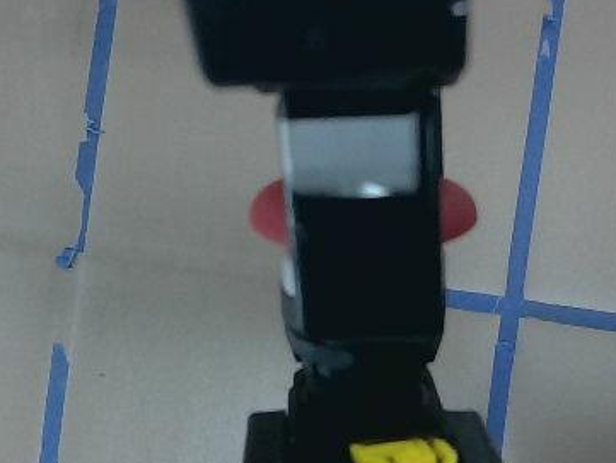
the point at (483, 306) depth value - 16.9in
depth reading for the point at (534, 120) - 16.6in
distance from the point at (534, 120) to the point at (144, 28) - 8.5in
